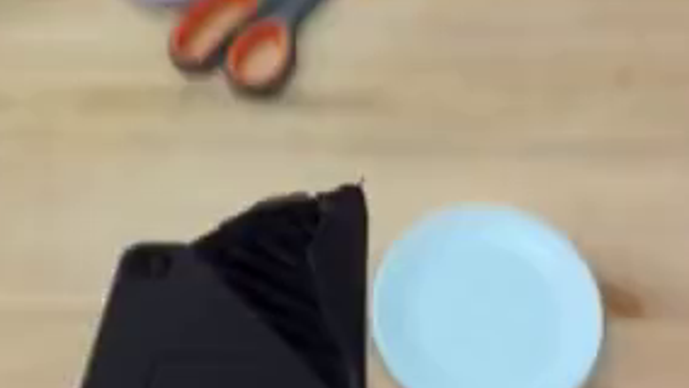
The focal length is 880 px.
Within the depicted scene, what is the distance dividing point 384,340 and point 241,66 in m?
0.19

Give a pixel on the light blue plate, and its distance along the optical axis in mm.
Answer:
(483,314), 445 mm

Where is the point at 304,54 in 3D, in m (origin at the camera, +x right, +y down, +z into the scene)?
(-0.024, -0.084, 0.528)

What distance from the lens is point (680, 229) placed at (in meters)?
0.47

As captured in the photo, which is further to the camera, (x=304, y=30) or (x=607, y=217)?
(x=304, y=30)

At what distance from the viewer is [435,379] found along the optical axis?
1.416 feet

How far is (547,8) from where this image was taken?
53.6 centimetres

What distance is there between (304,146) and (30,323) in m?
0.17

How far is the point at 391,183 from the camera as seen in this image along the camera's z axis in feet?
1.59

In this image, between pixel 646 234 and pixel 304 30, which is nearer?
pixel 646 234

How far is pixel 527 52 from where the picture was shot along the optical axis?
0.52 metres

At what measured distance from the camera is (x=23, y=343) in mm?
455

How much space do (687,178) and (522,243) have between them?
103 millimetres

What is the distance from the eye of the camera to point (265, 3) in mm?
534

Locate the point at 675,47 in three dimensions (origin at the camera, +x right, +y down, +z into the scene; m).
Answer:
(0.198, -0.088, 0.518)

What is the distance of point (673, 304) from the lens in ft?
1.47

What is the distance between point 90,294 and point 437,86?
0.22 metres

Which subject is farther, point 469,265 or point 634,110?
point 634,110
